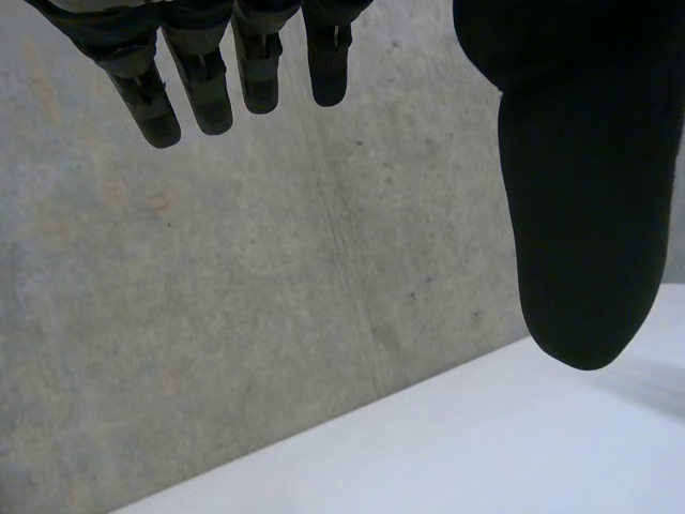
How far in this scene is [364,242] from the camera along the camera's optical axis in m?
0.70

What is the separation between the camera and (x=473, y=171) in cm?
76.1

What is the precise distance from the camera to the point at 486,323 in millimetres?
779

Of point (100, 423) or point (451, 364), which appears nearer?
point (100, 423)

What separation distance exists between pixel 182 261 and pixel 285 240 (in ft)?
0.52

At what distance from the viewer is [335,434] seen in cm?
64.4

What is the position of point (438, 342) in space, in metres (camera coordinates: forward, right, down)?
(0.750, 0.169, 0.146)

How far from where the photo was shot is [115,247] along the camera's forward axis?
0.60m

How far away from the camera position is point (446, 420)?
592 mm

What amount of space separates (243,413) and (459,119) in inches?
24.40

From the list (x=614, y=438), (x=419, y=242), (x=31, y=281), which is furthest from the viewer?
(x=419, y=242)

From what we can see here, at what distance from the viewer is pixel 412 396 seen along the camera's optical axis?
0.69 metres

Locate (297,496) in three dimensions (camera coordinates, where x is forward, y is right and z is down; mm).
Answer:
(519, -58, 294)

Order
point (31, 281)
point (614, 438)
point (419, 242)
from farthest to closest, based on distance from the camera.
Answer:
point (419, 242)
point (31, 281)
point (614, 438)

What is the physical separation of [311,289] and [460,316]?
281 mm

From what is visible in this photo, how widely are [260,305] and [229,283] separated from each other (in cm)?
5.9

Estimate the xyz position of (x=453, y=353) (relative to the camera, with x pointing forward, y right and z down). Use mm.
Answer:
(760, 199, 169)

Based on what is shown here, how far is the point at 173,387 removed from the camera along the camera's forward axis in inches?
24.58

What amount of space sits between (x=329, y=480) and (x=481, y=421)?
0.708ft

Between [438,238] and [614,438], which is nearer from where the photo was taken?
[614,438]

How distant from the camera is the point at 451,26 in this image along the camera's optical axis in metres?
0.74

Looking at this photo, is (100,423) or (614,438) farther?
(100,423)

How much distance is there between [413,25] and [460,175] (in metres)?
0.27
